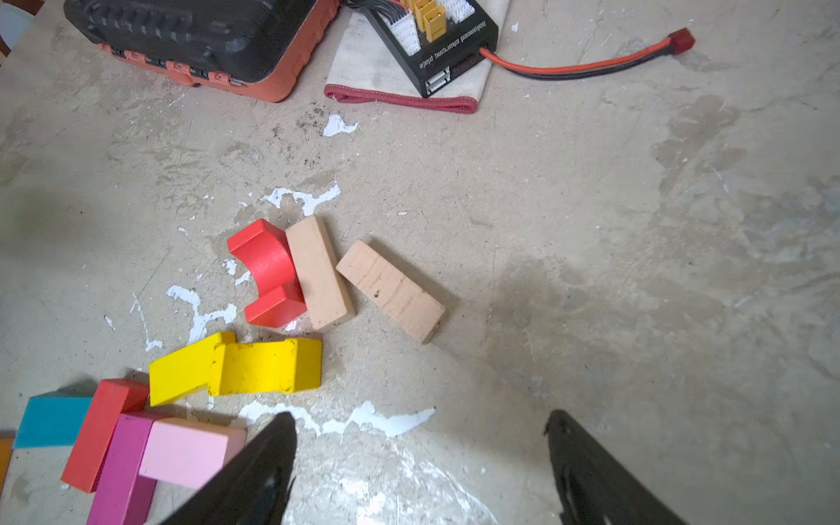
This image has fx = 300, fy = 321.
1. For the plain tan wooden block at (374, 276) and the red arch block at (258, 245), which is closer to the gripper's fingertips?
the plain tan wooden block
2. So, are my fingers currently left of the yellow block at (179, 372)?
no
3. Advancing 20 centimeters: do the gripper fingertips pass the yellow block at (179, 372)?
yes
